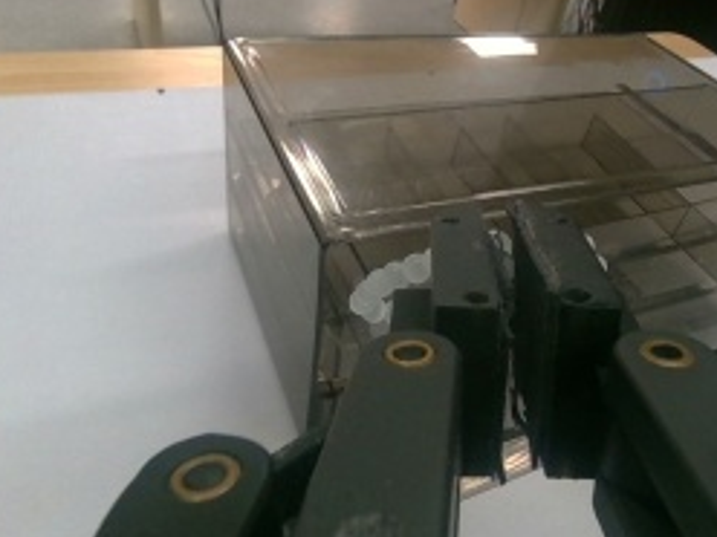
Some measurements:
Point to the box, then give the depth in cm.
(516, 137), 24 centimetres

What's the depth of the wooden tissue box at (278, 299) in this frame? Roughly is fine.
wooden tissue box not found

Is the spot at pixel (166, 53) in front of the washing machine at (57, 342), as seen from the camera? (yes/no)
not found

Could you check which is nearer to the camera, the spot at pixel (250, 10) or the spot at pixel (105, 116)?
the spot at pixel (105, 116)

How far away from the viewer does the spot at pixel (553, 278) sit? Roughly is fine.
8 centimetres

